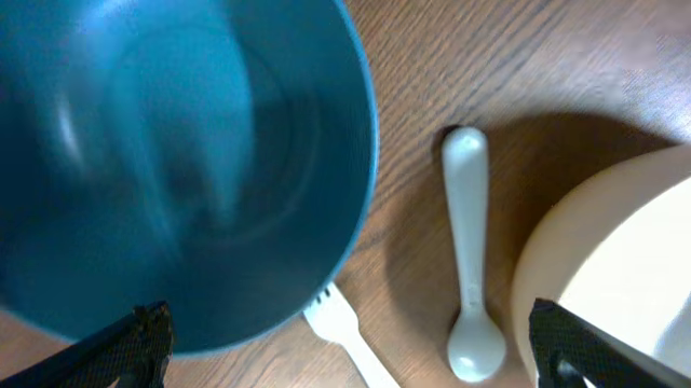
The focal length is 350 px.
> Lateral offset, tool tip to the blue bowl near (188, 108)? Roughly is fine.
Left 8 centimetres.
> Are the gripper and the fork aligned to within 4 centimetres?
Nope.
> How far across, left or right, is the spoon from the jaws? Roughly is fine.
Right 8 centimetres.
